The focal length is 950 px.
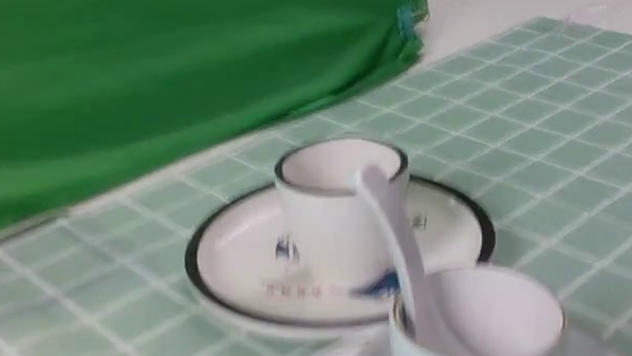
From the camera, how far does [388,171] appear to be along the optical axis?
21.72 inches

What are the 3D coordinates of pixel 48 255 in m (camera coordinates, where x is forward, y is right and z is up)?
(0.654, -0.176, -0.050)

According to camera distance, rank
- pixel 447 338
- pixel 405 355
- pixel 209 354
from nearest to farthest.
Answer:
pixel 405 355, pixel 447 338, pixel 209 354

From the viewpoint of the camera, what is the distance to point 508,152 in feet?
2.400

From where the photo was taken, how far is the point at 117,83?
725 mm

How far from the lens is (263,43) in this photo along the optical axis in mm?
805

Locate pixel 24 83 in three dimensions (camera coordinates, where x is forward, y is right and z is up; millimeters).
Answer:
(677, -200, 66)

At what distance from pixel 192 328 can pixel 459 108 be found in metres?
0.347

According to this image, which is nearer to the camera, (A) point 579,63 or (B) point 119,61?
(B) point 119,61

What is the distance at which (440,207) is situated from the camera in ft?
2.071

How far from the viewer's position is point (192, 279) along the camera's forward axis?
566mm

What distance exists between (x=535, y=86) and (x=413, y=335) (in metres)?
0.490

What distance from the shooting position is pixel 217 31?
2.530 ft

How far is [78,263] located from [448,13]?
1.863 feet

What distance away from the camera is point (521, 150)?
0.733 meters

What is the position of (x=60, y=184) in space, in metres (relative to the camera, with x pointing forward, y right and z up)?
(0.707, -0.182, -0.004)

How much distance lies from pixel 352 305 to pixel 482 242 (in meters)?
0.090

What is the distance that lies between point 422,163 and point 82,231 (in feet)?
0.819

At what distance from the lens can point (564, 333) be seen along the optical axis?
0.389 meters

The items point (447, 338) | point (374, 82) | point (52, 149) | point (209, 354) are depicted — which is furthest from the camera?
point (374, 82)

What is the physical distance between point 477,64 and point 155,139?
0.323 metres

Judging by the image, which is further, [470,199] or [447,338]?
[470,199]

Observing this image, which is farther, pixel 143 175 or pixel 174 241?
pixel 143 175
